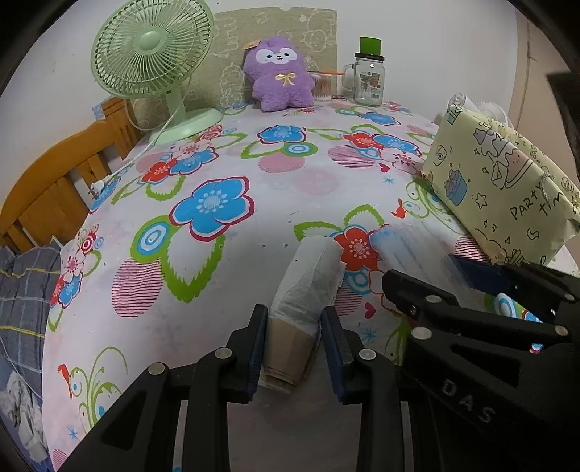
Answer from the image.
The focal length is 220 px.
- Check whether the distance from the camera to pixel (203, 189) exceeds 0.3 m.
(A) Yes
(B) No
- (B)
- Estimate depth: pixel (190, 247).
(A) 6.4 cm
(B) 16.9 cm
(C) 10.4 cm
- (B)
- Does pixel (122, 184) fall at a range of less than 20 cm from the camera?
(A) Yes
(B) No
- (B)
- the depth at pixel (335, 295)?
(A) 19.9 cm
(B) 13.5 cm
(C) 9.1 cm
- (B)
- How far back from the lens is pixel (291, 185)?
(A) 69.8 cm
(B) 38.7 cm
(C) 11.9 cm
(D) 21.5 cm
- (D)
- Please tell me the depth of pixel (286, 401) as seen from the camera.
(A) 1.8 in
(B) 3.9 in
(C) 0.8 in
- (B)
